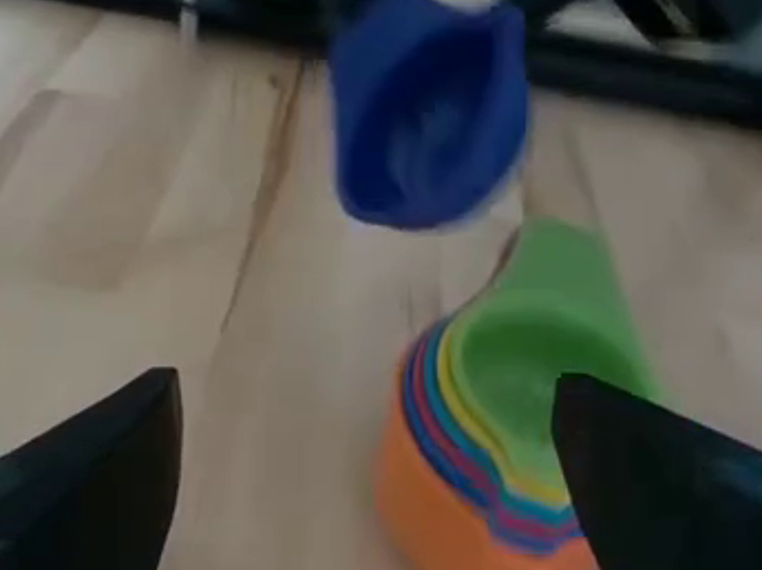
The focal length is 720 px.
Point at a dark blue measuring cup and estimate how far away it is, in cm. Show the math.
Position in the image: (425, 58)
Endpoints: (334, 102), (526, 102)
Size in the image = 526 - 334 = 192 px
Real size ≈ 4.8 cm
Depth = focal length × real size / size in the image = 720 × 4.8 / 192 = 18.0 cm
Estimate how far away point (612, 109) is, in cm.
49.4
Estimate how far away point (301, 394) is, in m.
0.269
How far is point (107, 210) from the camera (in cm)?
33.2
